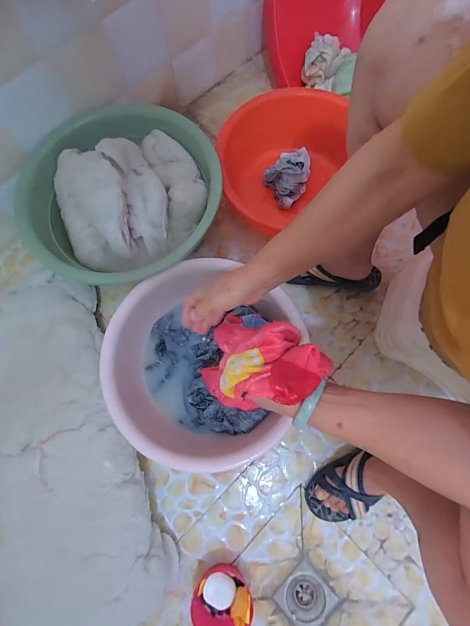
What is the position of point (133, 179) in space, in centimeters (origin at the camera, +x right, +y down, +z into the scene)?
(-23.0, -30.4, 62.1)

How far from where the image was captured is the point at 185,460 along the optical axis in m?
0.48

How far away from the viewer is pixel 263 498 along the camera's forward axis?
599mm

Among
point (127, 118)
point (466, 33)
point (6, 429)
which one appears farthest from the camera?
point (127, 118)

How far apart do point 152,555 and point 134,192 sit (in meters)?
0.75

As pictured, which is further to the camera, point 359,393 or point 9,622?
point 9,622

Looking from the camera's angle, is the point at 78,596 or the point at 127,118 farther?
the point at 127,118

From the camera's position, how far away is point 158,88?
2.509ft

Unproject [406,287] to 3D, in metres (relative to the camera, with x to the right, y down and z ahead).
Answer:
(0.389, -0.058, 0.620)

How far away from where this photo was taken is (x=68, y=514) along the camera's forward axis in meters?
0.51

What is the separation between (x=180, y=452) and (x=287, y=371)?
0.933ft

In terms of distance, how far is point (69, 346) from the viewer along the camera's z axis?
2.000 feet

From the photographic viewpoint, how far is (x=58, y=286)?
654 mm

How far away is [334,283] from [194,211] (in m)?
0.37

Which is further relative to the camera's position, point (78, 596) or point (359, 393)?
point (78, 596)

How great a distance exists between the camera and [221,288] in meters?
0.37

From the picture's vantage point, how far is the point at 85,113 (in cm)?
61.6

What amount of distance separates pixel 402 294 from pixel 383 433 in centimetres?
43.3

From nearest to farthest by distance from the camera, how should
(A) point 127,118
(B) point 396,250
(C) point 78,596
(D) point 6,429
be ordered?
(C) point 78,596 < (D) point 6,429 < (A) point 127,118 < (B) point 396,250

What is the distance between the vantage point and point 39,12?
48.9 centimetres

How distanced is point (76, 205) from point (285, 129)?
22.41 inches

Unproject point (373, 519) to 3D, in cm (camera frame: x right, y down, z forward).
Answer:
(29.0, 43.2, 57.2)
